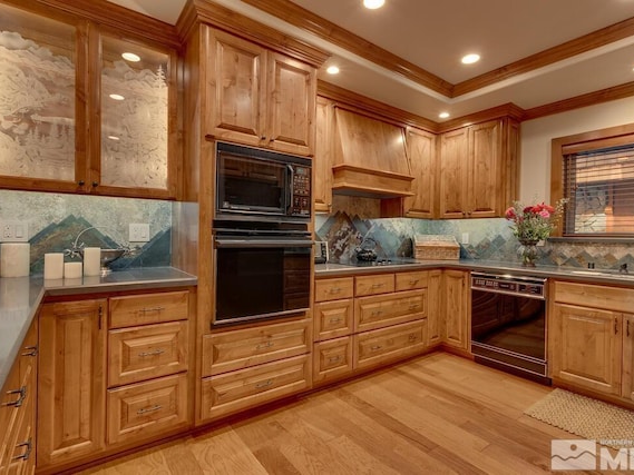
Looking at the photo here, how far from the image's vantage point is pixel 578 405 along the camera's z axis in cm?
245

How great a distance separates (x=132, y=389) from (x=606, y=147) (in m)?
4.16

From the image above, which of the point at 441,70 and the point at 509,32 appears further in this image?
the point at 441,70

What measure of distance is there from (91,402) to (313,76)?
2.41 meters

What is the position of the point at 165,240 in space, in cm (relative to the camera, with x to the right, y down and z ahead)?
(-112, 3, 252)

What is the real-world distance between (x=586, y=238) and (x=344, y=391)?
8.58 ft

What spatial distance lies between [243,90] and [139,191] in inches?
36.7

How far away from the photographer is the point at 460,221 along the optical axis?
13.5ft

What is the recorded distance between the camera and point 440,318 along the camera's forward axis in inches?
137

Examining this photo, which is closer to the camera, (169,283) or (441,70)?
(169,283)

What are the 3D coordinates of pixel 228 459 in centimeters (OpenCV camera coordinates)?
(-48, 120, 184)

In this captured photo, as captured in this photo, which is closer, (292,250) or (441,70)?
(292,250)

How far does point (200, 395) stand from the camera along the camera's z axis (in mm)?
2012

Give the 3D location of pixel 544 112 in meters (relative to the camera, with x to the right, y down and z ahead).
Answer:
(2.30, -1.26, 3.42)

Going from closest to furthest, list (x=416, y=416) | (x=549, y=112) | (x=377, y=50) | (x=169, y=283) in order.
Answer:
(x=169, y=283)
(x=416, y=416)
(x=377, y=50)
(x=549, y=112)

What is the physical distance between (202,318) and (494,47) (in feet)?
9.57

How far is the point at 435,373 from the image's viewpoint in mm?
2980

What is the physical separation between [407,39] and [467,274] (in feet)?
7.03

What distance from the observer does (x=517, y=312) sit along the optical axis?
115 inches

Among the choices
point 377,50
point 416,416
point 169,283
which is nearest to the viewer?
point 169,283

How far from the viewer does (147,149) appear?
2295 millimetres

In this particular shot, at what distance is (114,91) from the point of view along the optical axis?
2170 mm

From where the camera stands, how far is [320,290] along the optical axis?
8.48ft
